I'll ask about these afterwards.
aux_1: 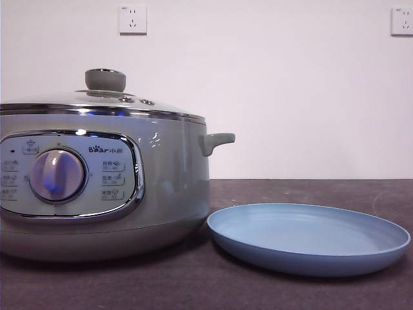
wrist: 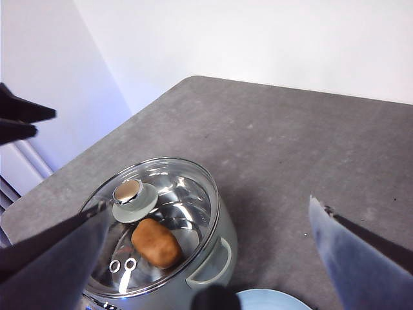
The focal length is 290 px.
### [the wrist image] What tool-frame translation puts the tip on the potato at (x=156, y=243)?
Left 8.4 cm, down 21.6 cm, forward 25.1 cm.

